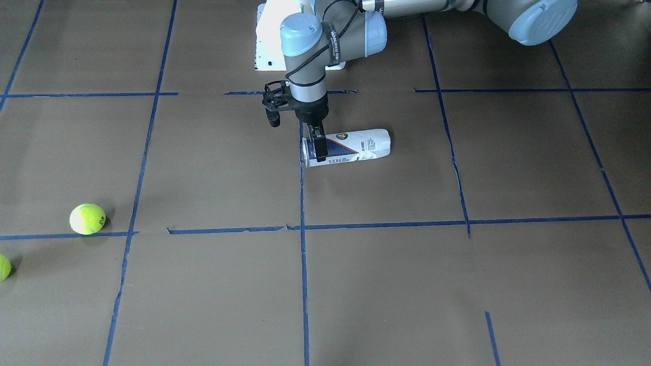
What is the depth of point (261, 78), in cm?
101.1
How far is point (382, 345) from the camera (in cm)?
73.6
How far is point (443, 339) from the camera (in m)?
0.749
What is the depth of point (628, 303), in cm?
79.4
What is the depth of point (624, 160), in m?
0.957
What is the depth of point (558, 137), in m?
0.971
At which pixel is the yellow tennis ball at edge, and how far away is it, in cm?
(5, 265), 74.0 cm
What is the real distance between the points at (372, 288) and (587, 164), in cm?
68.0
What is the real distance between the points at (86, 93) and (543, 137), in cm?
126.2
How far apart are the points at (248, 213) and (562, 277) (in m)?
0.747
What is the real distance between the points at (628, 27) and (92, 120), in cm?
168.6
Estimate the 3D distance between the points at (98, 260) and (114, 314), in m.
0.129
